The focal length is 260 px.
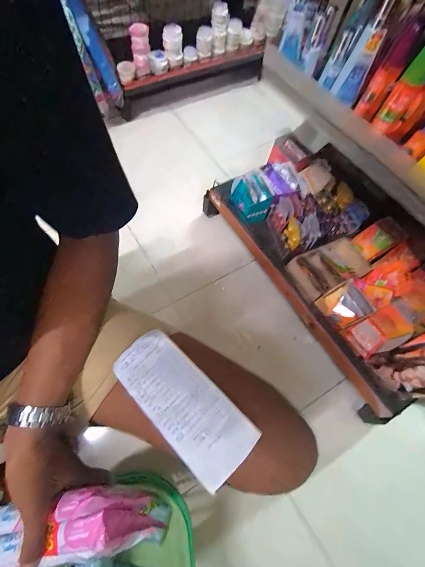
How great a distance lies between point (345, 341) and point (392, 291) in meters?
0.175

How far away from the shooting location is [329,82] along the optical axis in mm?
609

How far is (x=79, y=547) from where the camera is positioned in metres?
0.237

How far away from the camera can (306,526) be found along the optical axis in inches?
25.62

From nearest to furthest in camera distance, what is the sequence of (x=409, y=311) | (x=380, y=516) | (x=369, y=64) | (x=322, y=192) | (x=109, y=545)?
(x=109, y=545)
(x=369, y=64)
(x=380, y=516)
(x=409, y=311)
(x=322, y=192)

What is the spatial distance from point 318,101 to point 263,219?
13.99 inches

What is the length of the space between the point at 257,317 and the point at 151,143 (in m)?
1.109

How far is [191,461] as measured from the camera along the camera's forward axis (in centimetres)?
24.1

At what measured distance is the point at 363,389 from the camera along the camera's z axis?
73.5cm

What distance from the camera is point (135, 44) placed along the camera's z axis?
3.804ft

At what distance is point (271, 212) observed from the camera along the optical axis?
36.59 inches

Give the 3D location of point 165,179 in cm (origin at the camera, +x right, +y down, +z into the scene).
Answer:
(-23.9, -50.3, 131.4)

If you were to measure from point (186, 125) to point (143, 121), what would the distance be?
0.769 ft

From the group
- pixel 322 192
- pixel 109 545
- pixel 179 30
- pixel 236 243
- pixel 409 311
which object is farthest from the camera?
pixel 179 30

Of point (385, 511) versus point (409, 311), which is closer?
point (385, 511)

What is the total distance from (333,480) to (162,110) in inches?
67.69

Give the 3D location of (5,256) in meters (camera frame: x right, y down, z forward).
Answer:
(-0.304, -0.038, 0.358)

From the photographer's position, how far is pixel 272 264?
0.846 meters

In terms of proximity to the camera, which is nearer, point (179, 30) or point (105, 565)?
point (105, 565)

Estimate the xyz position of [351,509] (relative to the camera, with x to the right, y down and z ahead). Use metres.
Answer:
(0.351, 0.581, 0.653)

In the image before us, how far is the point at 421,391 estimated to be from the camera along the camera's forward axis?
2.062 feet

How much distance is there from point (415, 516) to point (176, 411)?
78.2 cm

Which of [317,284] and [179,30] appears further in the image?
[179,30]
